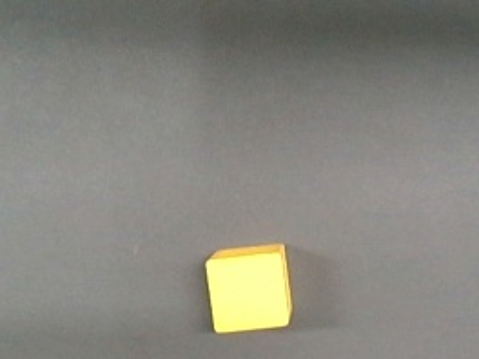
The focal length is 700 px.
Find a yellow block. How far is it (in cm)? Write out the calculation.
Position in the image: (249, 285)
Endpoints: (244, 247), (253, 328)
Size in the image = sqrt((253 - 244)**2 + (328 - 247)**2) = 81 px
Actual size ~ 5.5 cm
Depth = focal length * actual size / size in the image = 700 * 5.5 / 81 = 47.5 cm
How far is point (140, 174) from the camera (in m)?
0.50
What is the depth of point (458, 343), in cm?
51.9
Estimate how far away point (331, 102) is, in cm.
49.3
